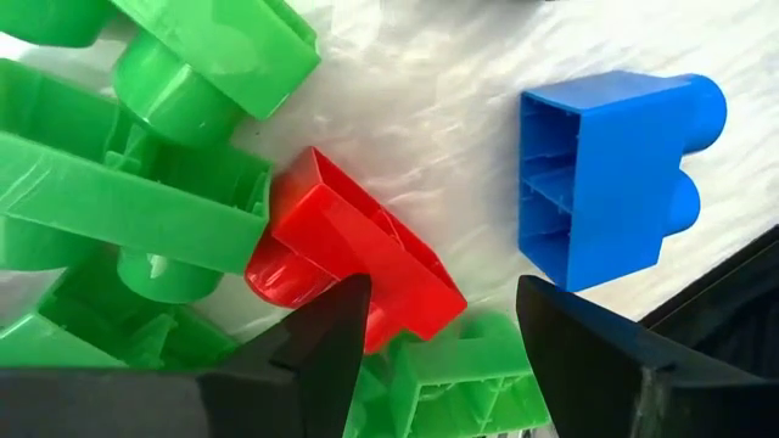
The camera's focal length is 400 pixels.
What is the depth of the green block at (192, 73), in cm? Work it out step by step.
Actual span: about 3.8 cm
Endpoints: (116, 73), (309, 73)
Span in the image = 309 - 116 = 193 px
Distance from the camera = focal length * actual span / span in the image = 400 * 3.8 / 193 = 7.9 cm
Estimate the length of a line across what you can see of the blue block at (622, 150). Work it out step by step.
Actual span: about 6.4 cm
Endpoints: (621, 276), (623, 72)
Span in the image = sqrt((623 - 621)^2 + (276 - 72)^2) = 204 px
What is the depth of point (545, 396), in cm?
8.7
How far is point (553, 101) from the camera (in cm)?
11.2
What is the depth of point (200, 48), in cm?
7.1
